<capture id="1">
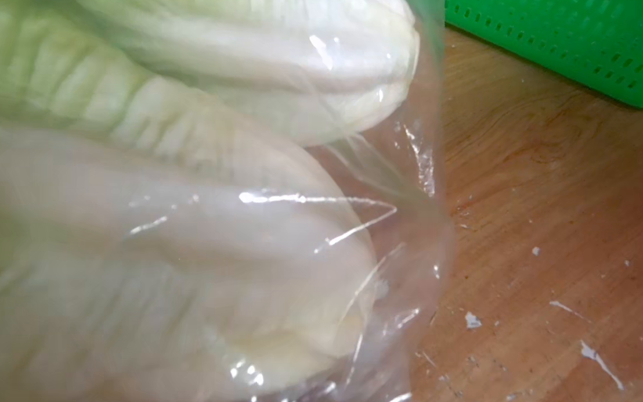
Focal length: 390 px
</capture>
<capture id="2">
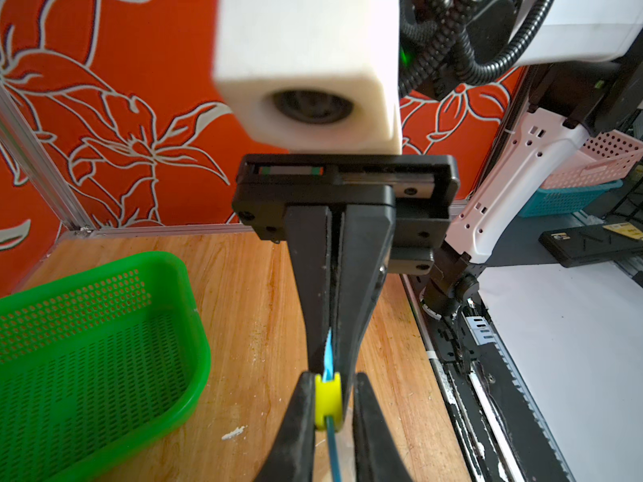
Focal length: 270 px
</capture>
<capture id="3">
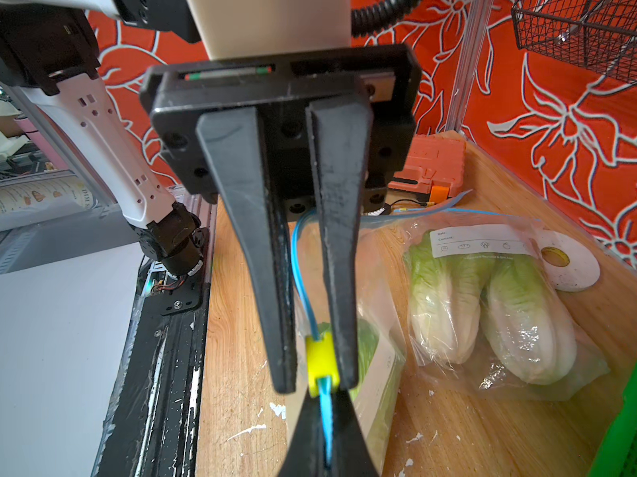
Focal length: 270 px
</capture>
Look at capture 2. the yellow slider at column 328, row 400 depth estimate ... 3.7 inches.
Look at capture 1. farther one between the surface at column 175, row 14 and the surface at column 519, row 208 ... The surface at column 519, row 208.
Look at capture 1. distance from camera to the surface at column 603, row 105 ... 9.2 inches.
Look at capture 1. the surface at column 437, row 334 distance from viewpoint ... 6.1 inches.
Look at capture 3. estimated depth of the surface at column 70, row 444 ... 14.9 inches.
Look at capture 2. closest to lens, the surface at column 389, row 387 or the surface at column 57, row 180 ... The surface at column 389, row 387.
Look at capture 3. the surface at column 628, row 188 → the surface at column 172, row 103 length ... 26.5 inches.
